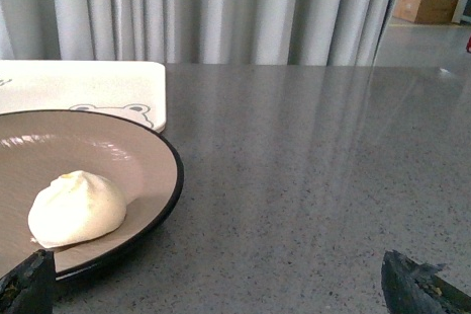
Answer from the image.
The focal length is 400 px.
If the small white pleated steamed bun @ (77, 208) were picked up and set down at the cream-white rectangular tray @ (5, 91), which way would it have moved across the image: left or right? left
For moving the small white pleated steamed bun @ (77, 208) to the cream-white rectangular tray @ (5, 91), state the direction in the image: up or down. up
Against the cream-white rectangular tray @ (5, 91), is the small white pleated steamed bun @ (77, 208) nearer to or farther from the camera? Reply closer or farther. closer
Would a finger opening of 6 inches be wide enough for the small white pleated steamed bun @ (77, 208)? yes
